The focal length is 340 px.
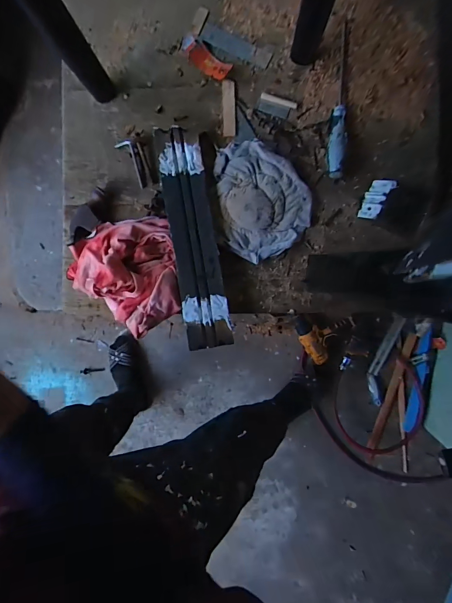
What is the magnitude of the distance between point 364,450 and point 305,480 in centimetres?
21.9

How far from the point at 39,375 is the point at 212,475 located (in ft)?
3.23

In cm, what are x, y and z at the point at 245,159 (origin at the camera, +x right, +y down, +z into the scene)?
(3.1, -22.4, 52.9)

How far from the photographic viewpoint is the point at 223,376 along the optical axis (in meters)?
1.12

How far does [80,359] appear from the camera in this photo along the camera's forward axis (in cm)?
119.9

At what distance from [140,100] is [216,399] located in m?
0.88

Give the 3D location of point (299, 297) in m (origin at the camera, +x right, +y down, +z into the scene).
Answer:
(0.118, -0.006, 0.538)

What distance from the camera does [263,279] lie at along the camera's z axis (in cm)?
53.7

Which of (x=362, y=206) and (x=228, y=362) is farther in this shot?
(x=228, y=362)

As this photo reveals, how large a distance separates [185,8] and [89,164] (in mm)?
298

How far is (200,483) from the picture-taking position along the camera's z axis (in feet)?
1.56

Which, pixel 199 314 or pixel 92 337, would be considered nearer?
pixel 199 314

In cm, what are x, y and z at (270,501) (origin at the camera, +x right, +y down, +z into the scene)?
(15.1, 67.4, 113.1)

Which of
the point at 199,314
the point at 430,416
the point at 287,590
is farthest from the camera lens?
the point at 287,590

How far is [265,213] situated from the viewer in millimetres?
520

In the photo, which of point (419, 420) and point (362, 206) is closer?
point (362, 206)

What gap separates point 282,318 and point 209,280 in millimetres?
596

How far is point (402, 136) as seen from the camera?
1.737ft

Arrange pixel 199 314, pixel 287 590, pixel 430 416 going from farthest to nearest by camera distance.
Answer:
pixel 287 590
pixel 430 416
pixel 199 314

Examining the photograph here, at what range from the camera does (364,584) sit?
106.7 cm

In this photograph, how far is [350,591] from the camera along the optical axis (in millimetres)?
1072

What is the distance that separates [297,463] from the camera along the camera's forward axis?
1.10 meters

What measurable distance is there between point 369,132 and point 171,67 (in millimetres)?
339
